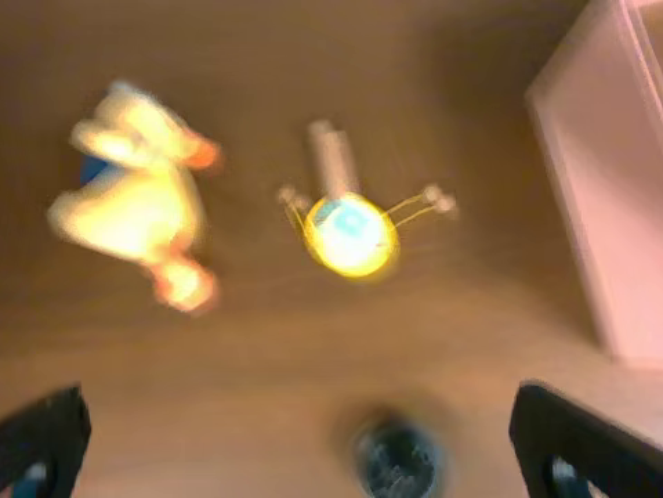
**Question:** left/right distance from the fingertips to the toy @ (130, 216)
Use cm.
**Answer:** left 10.8 cm

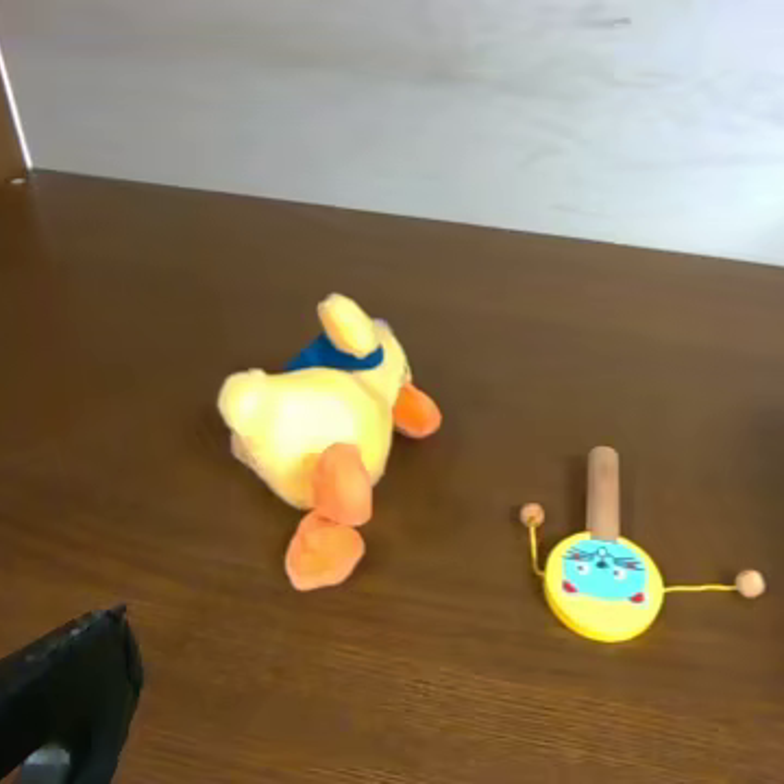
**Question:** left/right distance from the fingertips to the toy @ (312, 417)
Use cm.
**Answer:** left 7.1 cm

